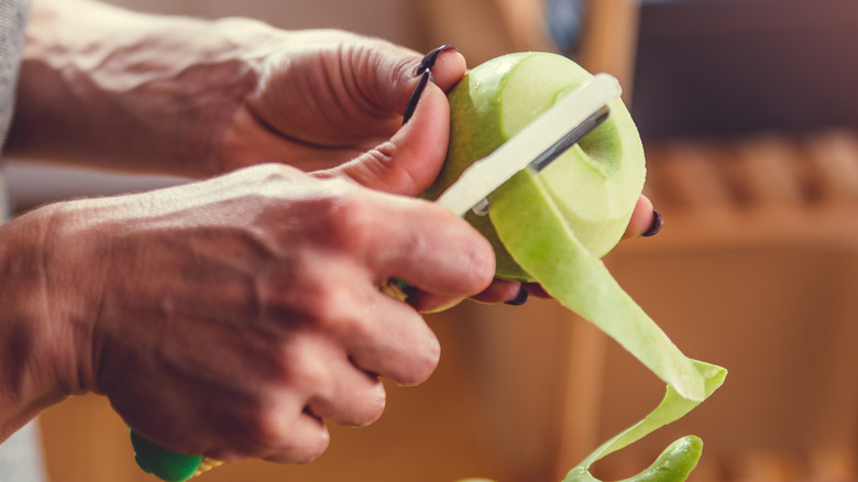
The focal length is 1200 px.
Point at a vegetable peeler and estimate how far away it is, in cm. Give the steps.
Position in the image: (461, 203)
Opposite edges: (144, 470), (613, 77)
Size in pixels = √((613 - 144)² + (470 - 77)²) = 612 px
Real size ≈ 18.5 cm
Distance from the camera = focal length × real size / size in pixels = 1200 × 18.5 / 612 = 36.3 cm
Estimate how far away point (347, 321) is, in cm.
35.3
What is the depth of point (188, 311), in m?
0.347
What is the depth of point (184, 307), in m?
0.347
